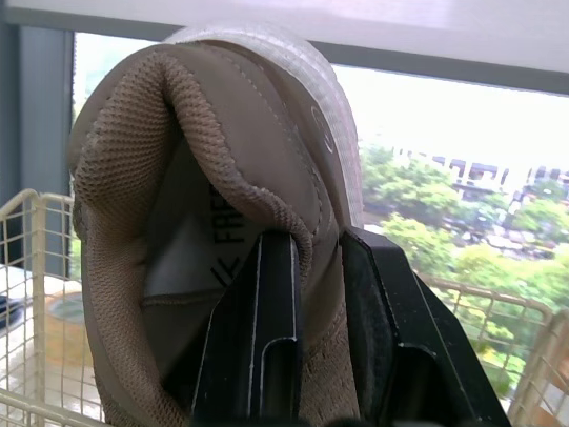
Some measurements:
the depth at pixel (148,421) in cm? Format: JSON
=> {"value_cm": 8.5}
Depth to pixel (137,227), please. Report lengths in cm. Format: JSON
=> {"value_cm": 9.4}
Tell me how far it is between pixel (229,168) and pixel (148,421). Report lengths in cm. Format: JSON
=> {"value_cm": 5.8}
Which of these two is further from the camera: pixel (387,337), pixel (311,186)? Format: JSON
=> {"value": "pixel (311,186)"}
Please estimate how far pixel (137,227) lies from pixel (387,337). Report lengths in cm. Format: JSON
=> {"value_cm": 6.0}
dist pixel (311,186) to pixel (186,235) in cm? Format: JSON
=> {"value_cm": 3.6}
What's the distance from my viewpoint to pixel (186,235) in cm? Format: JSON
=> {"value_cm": 10.8}
